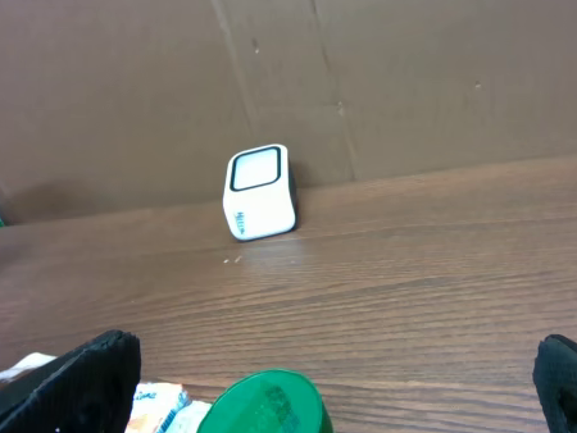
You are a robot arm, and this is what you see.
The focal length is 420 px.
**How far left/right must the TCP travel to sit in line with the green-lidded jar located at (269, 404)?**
From here, 1.3 inches to the left.

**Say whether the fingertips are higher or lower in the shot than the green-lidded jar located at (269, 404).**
The fingertips are higher in the shot.

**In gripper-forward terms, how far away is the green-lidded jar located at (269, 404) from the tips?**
2.8 inches from the fingertips.

